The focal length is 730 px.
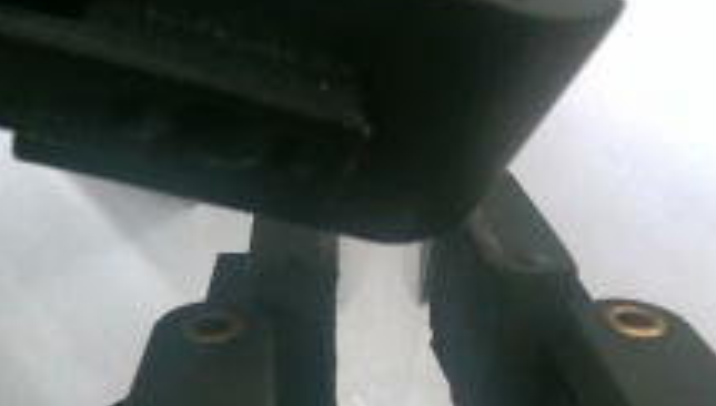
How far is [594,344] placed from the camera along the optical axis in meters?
0.071

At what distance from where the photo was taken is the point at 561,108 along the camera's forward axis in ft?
0.782

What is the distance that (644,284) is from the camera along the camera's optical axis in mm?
200

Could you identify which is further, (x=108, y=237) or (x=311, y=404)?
(x=108, y=237)

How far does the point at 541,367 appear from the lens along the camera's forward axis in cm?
8.1

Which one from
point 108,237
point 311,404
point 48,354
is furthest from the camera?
point 108,237

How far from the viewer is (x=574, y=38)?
67mm

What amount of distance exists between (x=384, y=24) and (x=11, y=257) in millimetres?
187

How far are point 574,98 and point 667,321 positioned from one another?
0.175m

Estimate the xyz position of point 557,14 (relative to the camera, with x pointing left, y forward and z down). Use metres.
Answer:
(-0.018, 0.066, -0.017)

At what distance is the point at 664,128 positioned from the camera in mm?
232

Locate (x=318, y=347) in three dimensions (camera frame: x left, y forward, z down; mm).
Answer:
(4, 80, 16)

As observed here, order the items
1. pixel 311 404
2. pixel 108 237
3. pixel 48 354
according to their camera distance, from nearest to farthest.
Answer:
pixel 311 404 < pixel 48 354 < pixel 108 237

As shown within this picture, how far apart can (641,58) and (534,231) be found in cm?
18.8

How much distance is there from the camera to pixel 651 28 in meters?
0.257

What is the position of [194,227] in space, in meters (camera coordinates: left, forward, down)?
(0.050, 0.218, 0.008)

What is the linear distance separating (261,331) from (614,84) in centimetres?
20.1

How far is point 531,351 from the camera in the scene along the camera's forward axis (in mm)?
80

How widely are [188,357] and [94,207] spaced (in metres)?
0.169

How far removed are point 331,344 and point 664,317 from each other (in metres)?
0.036

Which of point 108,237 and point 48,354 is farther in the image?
point 108,237

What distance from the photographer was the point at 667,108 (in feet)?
0.776
